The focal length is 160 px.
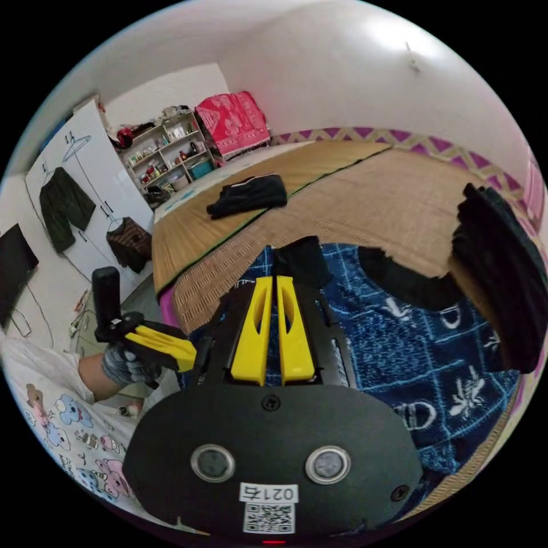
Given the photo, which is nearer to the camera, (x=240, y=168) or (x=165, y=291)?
(x=165, y=291)

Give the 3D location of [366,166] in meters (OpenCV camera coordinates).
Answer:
(0.487, -0.597, 0.669)

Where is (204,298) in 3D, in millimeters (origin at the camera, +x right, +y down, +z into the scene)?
(-180, 52, 383)

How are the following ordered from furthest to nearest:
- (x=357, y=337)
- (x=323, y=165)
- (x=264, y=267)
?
(x=323, y=165) > (x=264, y=267) > (x=357, y=337)

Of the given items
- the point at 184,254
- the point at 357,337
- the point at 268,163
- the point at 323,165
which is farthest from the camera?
the point at 268,163

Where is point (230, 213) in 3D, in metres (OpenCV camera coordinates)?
(-0.188, -0.268, 0.625)

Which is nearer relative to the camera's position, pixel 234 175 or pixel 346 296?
pixel 346 296

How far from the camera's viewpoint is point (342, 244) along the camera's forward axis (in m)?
0.361

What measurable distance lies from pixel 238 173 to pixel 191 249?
102.8cm

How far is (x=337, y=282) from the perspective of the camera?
0.308 m

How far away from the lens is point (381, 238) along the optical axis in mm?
341

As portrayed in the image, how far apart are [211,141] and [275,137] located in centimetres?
97.1

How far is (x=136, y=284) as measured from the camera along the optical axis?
1892 mm

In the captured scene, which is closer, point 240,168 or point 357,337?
point 357,337

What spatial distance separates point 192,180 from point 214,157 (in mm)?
495

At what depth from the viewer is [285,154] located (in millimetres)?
1256

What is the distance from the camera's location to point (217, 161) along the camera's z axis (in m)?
1.996

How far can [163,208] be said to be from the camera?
1405 millimetres

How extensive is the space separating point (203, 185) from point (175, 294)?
140.4 cm

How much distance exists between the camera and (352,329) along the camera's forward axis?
0.246 metres

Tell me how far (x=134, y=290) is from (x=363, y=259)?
2821 millimetres

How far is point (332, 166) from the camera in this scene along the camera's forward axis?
29.08 inches

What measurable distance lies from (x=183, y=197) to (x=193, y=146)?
4.335ft
